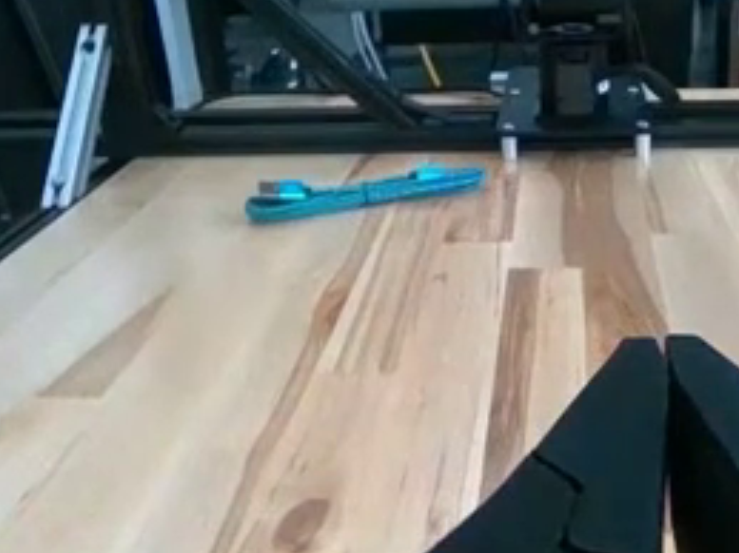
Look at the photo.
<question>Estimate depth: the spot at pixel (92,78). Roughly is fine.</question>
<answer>78 cm</answer>
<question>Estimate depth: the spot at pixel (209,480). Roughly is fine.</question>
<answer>41 cm</answer>
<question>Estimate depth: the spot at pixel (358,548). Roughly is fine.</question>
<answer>36 cm</answer>
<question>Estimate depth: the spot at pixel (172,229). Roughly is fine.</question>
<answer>66 cm</answer>
